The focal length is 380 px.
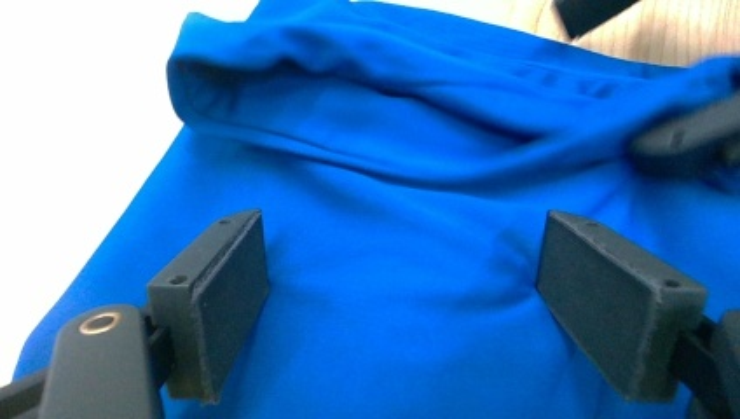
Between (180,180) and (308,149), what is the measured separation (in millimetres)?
35

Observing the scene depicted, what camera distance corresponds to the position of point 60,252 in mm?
108

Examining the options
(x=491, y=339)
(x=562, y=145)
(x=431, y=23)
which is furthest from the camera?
(x=431, y=23)

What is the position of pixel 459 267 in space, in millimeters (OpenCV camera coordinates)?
(22, 14, 93)

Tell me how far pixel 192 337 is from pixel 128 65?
13.7 centimetres

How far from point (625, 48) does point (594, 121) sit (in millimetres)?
89

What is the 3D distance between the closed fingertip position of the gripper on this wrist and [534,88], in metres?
0.07

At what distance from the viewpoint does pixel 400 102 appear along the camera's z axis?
122mm

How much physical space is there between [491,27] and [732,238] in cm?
10.8

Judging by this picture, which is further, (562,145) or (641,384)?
(562,145)

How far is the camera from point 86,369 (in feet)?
0.16

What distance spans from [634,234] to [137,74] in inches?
7.09

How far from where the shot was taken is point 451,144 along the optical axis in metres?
0.12

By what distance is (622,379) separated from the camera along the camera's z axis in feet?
0.21

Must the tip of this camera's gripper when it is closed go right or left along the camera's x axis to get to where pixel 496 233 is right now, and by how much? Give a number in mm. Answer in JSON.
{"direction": "right", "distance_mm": 23}

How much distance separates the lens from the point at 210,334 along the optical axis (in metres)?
0.06

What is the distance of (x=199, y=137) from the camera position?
111mm

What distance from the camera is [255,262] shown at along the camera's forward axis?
83 mm

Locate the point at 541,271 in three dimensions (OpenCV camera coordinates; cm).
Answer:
(4.1, 1.5, 9.0)

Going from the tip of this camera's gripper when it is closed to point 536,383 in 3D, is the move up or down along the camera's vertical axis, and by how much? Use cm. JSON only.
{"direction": "down", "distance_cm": 3.0}

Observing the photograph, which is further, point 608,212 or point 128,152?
point 128,152

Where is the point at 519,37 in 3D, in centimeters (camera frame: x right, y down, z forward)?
(5.9, -6.9, 15.0)

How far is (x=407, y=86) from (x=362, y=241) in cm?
5.7

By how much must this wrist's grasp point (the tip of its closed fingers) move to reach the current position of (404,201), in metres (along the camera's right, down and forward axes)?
(-0.001, -0.010, -0.012)

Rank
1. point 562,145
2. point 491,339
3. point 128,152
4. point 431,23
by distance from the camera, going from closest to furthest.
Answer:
point 491,339 < point 562,145 < point 128,152 < point 431,23

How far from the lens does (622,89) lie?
0.13 meters
